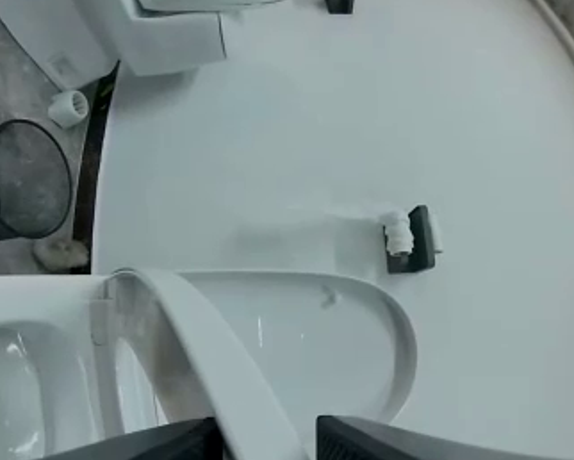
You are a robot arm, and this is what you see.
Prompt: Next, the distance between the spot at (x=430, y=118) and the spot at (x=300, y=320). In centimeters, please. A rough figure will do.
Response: 83

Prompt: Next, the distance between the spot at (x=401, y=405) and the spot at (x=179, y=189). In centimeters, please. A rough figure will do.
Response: 82

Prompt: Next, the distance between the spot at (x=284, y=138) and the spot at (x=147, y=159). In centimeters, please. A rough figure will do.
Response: 45

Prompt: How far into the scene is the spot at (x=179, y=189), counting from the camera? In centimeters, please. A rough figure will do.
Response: 81

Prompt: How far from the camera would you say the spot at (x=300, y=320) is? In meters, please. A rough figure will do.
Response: 0.48

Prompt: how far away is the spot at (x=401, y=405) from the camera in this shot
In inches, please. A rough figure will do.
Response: 17

